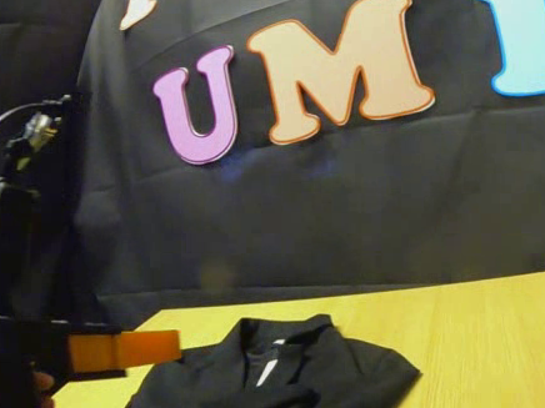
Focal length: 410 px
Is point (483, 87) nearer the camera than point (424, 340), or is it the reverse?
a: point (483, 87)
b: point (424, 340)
b: point (424, 340)
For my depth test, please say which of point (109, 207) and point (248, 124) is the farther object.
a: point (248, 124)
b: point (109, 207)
b: point (109, 207)
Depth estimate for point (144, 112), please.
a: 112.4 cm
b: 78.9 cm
a: 112.4 cm
